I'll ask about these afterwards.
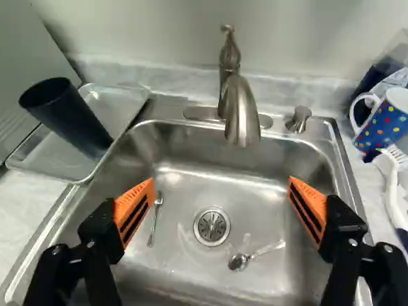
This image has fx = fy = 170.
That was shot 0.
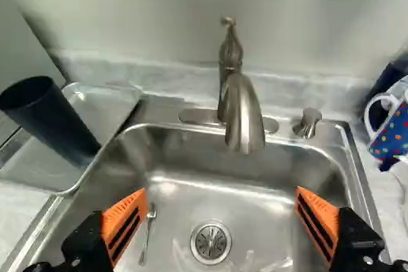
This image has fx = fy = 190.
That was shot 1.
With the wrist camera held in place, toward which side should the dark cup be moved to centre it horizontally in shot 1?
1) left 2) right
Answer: 2)
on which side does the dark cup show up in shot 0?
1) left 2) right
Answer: 1)
